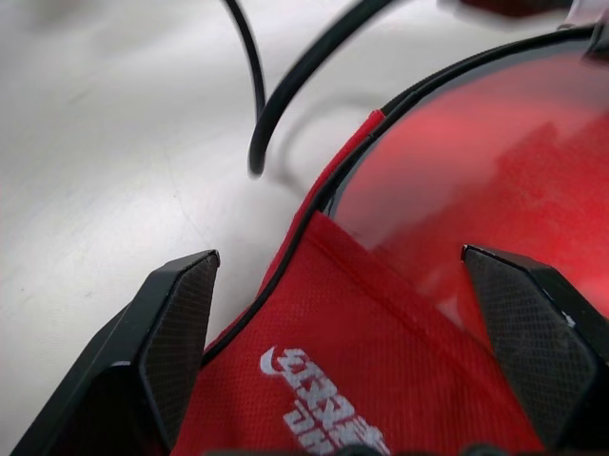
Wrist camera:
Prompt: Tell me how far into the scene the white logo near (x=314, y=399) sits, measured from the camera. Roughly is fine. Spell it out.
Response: nine centimetres

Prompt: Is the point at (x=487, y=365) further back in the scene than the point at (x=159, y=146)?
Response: no

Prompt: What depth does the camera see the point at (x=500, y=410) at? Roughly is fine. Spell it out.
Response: eight centimetres

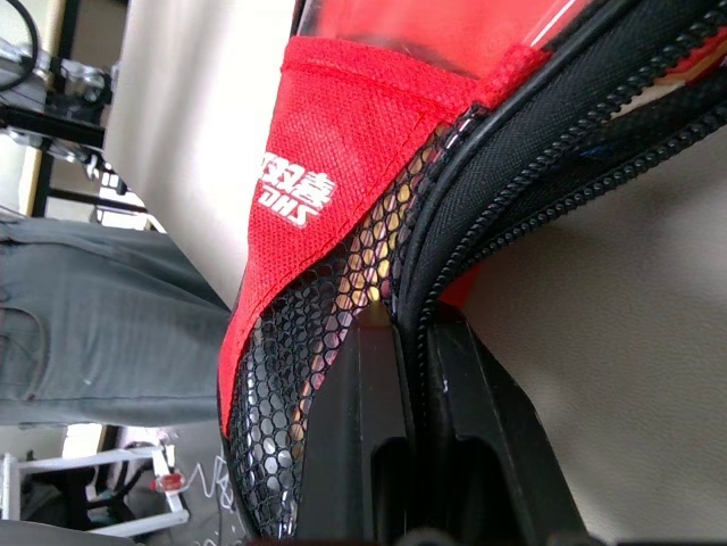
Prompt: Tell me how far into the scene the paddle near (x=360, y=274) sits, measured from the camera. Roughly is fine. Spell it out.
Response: ten centimetres

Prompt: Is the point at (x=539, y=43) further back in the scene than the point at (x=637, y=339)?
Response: no

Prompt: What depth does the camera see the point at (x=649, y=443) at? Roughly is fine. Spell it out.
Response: ten centimetres

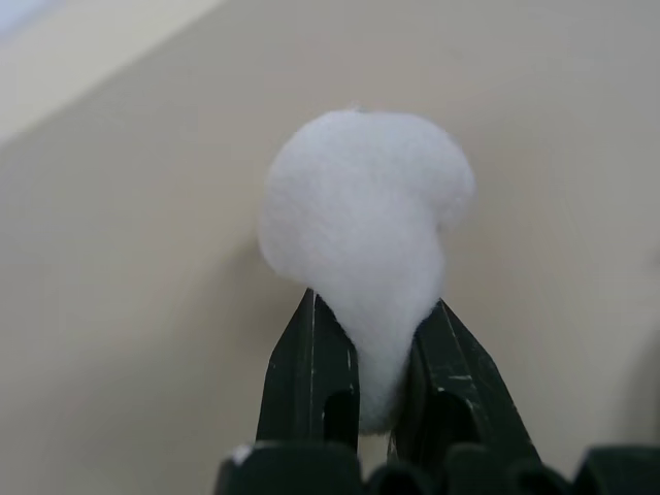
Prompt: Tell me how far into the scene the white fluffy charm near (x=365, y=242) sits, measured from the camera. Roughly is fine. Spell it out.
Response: seven centimetres

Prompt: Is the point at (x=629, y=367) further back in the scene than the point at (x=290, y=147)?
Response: yes

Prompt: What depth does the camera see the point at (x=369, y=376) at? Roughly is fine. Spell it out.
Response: seven centimetres

